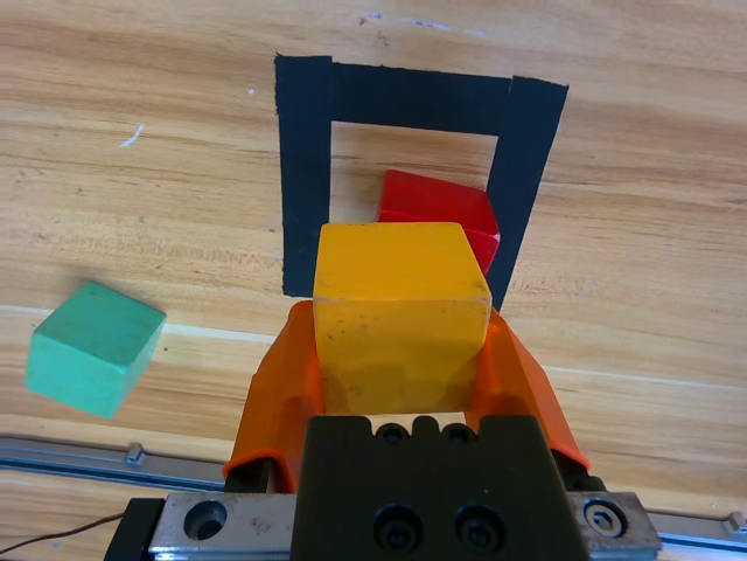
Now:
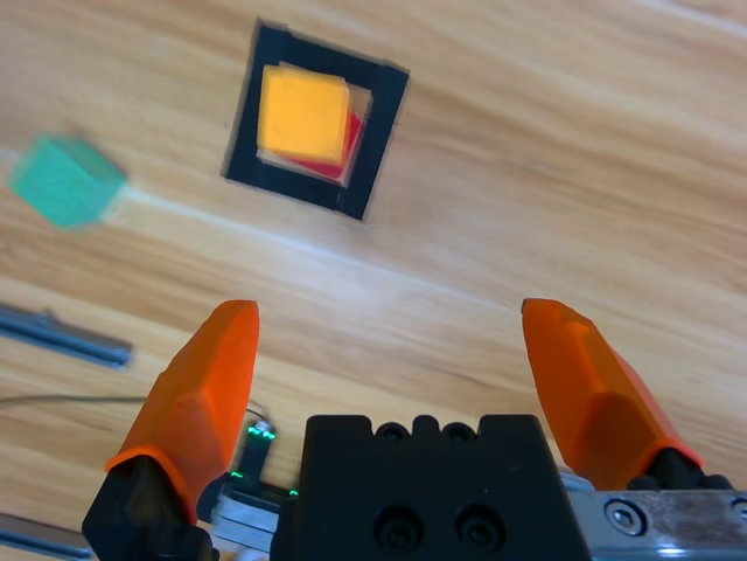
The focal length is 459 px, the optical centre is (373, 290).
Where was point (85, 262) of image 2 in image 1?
[154, 400]
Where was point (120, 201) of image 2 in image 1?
[168, 339]
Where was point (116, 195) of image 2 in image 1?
[160, 335]
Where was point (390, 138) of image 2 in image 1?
[536, 202]
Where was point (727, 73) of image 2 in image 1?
out of view
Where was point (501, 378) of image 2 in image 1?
[700, 452]
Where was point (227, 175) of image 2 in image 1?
[290, 294]
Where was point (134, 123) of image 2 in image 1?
[146, 249]
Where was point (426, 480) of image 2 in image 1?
on the gripper
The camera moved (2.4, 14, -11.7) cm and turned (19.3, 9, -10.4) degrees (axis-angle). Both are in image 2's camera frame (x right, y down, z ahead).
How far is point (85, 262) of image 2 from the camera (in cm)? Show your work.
Match in image 1: (154, 400)
Lens distortion: small
Without the rotation = (154, 400) rotated by (-19.3, -9, 10.4) degrees = (-23, 545)
Shift in y = 545 − 262 = 283 px
Pixels from centre = 545 − 290 = 255 px
Depth = (focal length × move down − pixels from centre × move ahead) / shift = (459 × 14 − 255 × (-11.7)) / 283 = (6426 − (-2983.5)) / 283 = 9409.5 / 283 = 33.2 cm
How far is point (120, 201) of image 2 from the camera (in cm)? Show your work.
Match in image 1: (168, 339)
Lens distortion: small
Without the rotation = (168, 339) rotated by (-19.3, -9, 10.4) degrees = (28, 466)
Shift in y = 466 − 201 = 265 px
Pixels from centre = 466 − 290 = 176 px
Depth = (focal length × move down − pixels from centre × move ahead) / shift = (459 × 14 − 176 × (-11.7)) / 265 = (6426 − (-2059.2)) / 265 = 8485.2 / 265 = 32.0 cm
